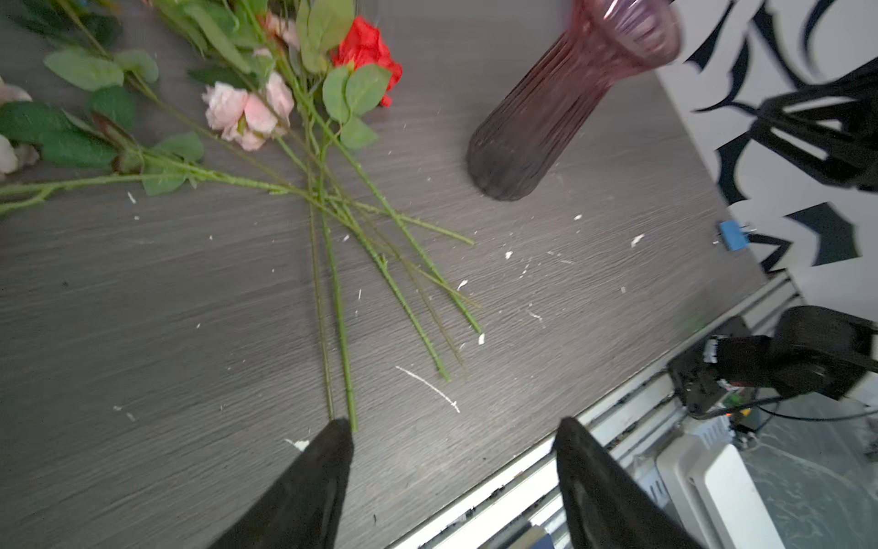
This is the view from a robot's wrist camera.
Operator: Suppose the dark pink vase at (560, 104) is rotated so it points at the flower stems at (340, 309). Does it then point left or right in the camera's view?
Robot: left
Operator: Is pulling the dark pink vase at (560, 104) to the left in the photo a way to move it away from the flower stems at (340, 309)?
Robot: no
